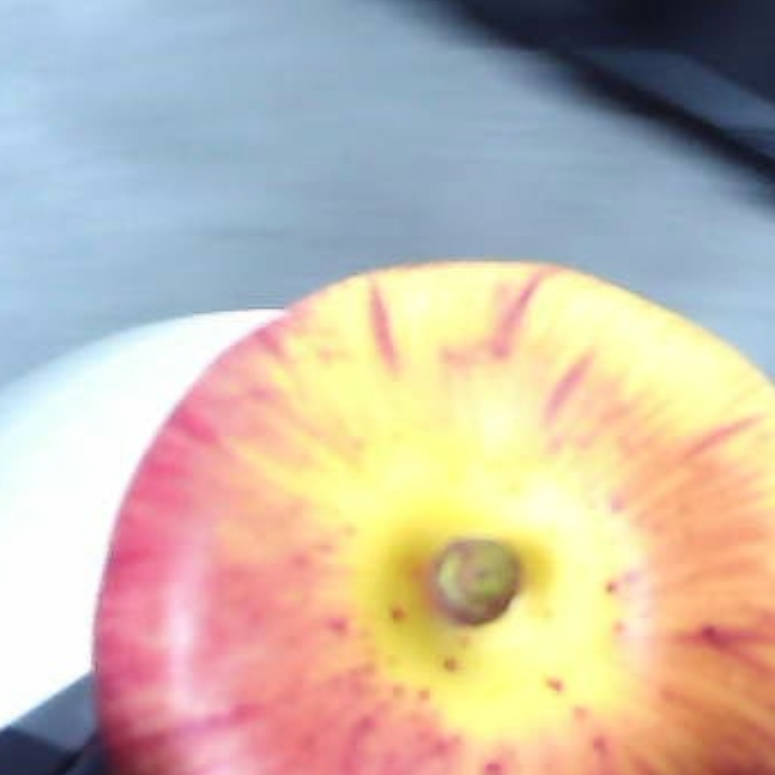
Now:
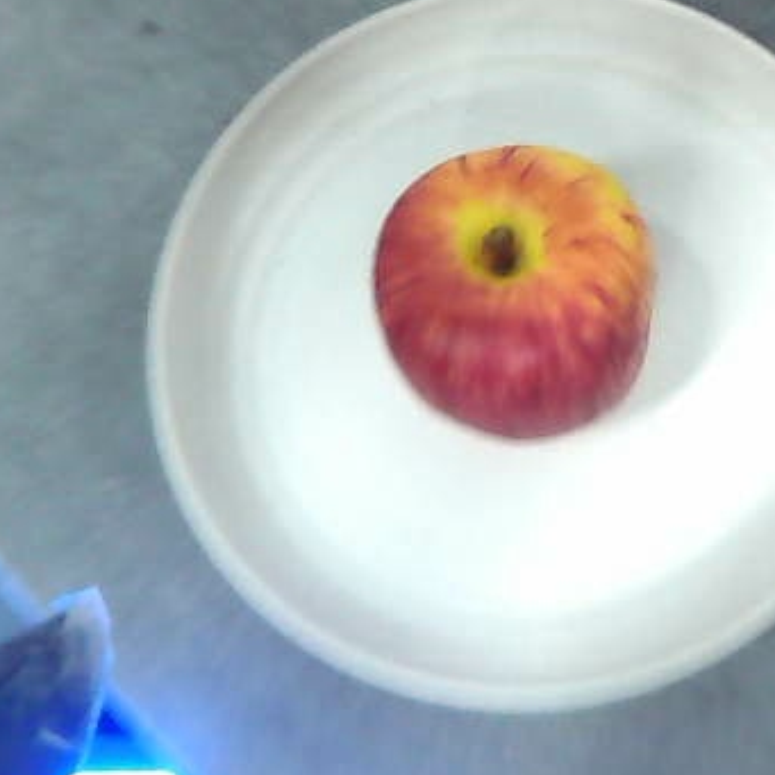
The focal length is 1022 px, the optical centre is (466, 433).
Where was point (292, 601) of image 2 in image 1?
out of view
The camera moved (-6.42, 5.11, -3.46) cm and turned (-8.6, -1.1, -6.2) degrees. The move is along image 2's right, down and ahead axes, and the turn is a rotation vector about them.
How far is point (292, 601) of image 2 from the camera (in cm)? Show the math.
Match in image 1: out of view, so can't triangulate
Depth by eye ≈ 27.3 cm
